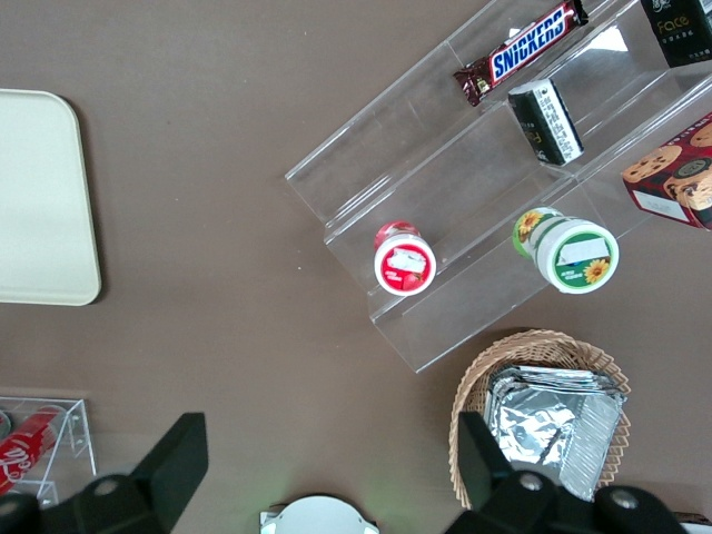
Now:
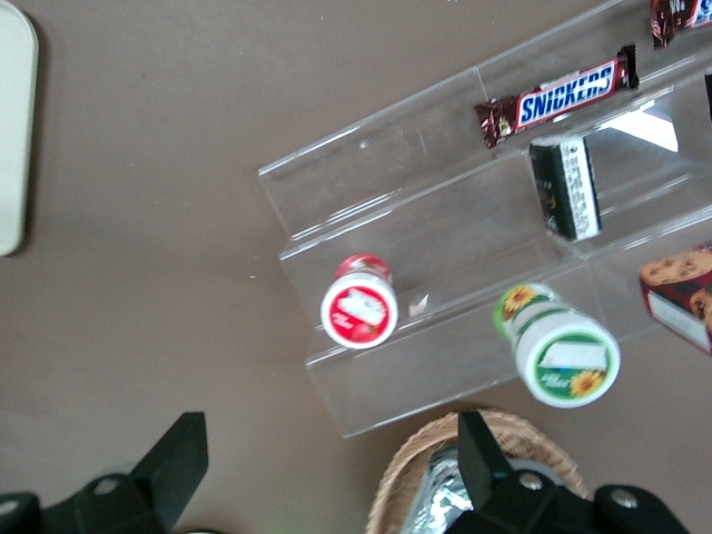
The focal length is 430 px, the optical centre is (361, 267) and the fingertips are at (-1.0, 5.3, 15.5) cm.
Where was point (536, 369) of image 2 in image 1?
[555, 269]
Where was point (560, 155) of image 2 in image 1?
[534, 98]
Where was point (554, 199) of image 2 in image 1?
[539, 135]
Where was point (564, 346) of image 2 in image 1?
[572, 245]
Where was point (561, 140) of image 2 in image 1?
[532, 85]
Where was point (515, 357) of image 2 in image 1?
[537, 266]
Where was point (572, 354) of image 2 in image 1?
[580, 250]
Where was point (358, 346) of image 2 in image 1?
[411, 293]
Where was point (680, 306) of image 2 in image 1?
[658, 193]
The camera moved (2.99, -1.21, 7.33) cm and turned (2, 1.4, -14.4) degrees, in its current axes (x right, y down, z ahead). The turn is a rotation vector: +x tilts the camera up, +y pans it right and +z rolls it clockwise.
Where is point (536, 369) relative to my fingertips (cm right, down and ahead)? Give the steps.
In image 1: (555, 269)
Lens distortion: small
Without the rotation = (555, 269) rotated by (-2, -1.4, 14.4) degrees = (535, 330)
Shift in y = 330 - 369 = -39 px
Pixels from centre = 330 - 267 = 63 px
Depth = (focal length * move down - pixels from centre * move ahead) / shift = (430 * (-1.21) - 63 * 7.33) / (-39) = (-520.3 - 461.79) / (-39) = -982.09 / (-39) = 25.2 cm
Right of the camera = (x - centre x) * depth / focal length = (536 - 361) * 25.2 / 430 = 10.3 cm
Down from the camera = (y - centre y) * depth / focal length = (369 - 267) * 25.2 / 430 = 6.0 cm
Offset = (right, down, depth) - fingertips = (10.3, 6.0, 25.2) - (-1.0, 5.3, 15.5) = (11.3, 0.7, 9.7) cm
Between the fingers? no
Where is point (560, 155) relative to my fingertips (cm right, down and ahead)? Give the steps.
In image 1: (534, 98)
Lens distortion: small
Without the rotation = (534, 98) rotated by (-2, -1.4, 14.4) degrees = (554, 162)
Shift in y = 162 - 155 = 7 px, too small to triangulate
Depth ~ 30.4 cm
Right of the camera ~ 14.2 cm
Down from the camera ~ -8.0 cm
Offset = (right, down, depth) - fingertips = (14.2, -8.0, 30.4) - (-1.0, 5.3, 15.5) = (15.2, -13.3, 14.9) cm
Between the fingers? no
